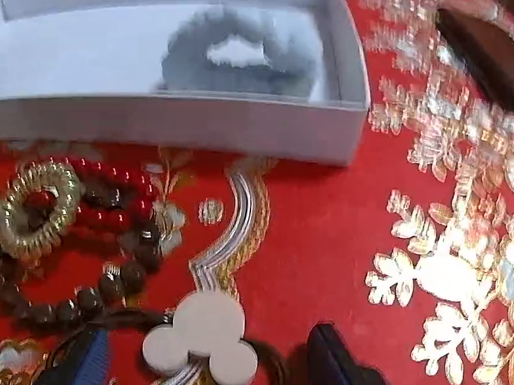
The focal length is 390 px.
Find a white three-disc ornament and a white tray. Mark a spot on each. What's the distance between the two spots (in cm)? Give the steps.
White three-disc ornament: at (209, 321), depth ≈ 12.5 cm
White tray: at (74, 51), depth ≈ 25.7 cm
Offset across the image ≈ 19.4 cm
Depth offset = 25.7 - 12.5 = 13.2 cm
Total distance = √(offset across the image² + depth offset²) = √(19.4² + 13.2²) = 23.5 cm
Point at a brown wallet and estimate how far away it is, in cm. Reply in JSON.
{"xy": [508, 73], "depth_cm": 19.6}
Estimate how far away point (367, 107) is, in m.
0.143
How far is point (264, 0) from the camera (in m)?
0.287
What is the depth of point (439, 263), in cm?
13.7
